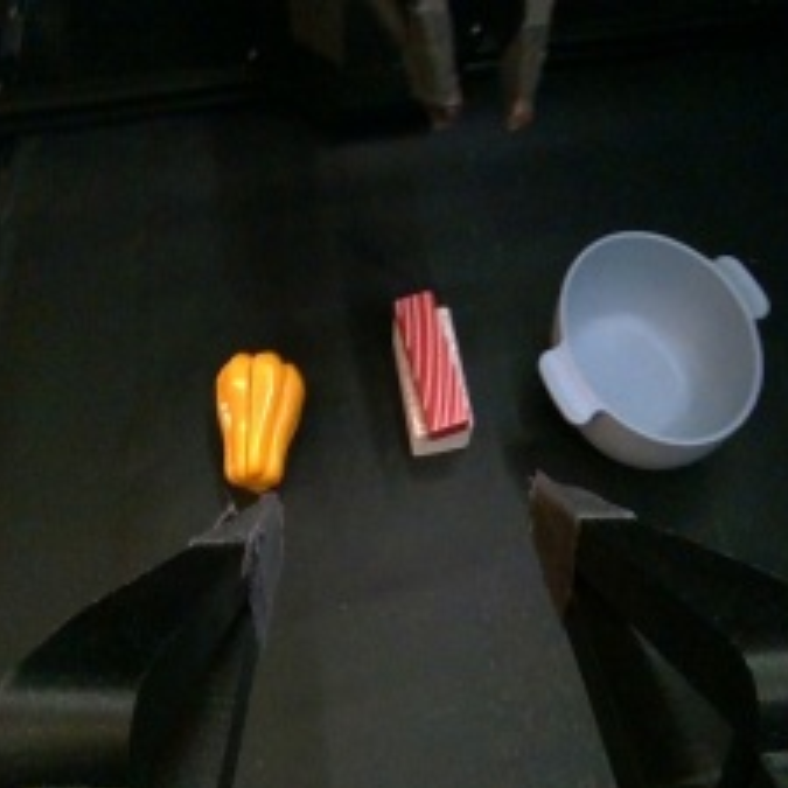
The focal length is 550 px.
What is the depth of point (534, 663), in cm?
29.4
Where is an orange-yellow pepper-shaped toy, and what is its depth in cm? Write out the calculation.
Position in the image: (253, 415)
Edges: (218, 422), (299, 422)
Size in the image = 299 - 218 = 81 px
Real size ≈ 4.4 cm
Distance = focal length × real size / size in the image = 550 × 4.4 / 81 = 29.9 cm
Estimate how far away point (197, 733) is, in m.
0.11
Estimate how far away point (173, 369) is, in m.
0.36
